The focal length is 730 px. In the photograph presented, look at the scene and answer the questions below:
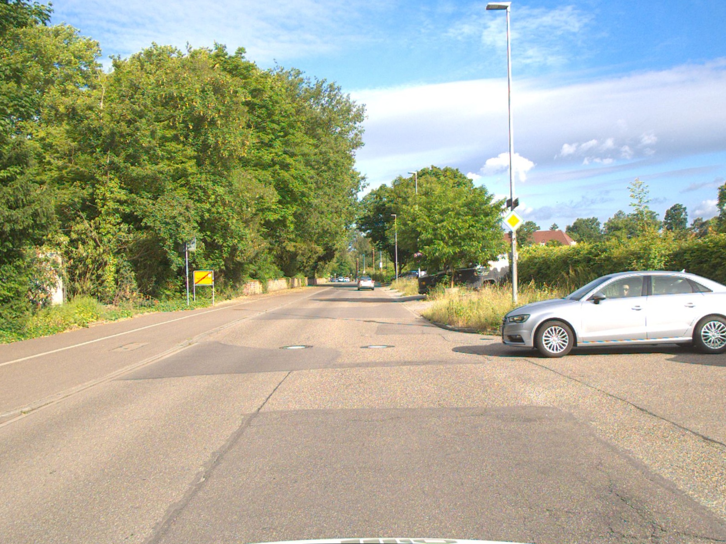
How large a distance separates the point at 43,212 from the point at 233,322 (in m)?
7.80

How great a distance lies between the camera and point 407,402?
8.31m

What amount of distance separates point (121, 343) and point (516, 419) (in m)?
12.7

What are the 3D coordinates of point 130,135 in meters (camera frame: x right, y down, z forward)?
(-10.66, -5.98, 33.52)

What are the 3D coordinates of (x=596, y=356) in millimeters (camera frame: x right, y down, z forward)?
(3946, 1353, 12411)

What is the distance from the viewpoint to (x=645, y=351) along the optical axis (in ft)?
42.4

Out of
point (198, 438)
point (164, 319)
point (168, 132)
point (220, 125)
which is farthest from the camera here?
point (168, 132)

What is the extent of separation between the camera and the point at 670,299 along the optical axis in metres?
12.5

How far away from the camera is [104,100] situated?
34.5 m

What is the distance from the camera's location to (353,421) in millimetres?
7242

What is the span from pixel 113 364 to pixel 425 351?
5950mm

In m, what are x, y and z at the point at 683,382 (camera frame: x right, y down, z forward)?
(3.94, 1.30, 9.05)

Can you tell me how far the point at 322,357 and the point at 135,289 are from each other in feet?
66.8

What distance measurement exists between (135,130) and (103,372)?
74.0 feet

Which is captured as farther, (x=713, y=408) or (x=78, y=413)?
(x=78, y=413)

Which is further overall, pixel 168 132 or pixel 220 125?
pixel 168 132

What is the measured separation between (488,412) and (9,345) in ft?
43.0

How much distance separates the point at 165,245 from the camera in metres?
31.8

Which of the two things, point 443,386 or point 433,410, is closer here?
point 433,410

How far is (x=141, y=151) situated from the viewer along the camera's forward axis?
34.9 m

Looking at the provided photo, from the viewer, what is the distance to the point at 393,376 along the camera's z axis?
10.5 meters

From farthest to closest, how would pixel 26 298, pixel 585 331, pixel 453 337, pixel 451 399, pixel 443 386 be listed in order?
pixel 26 298, pixel 453 337, pixel 585 331, pixel 443 386, pixel 451 399

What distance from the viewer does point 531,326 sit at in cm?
1277
